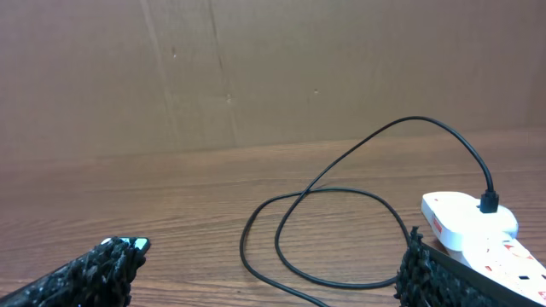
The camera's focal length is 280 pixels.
- The connector at (490, 196), relative to the gripper: left side or right side? Reply in plain English.
- Right, judging by the image.
- If we only count the gripper's forward direction, how far is the connector at (490, 196) from the fingertips? Roughly is fine. Reply in plain English.
- 0.16 meters from the fingertips.
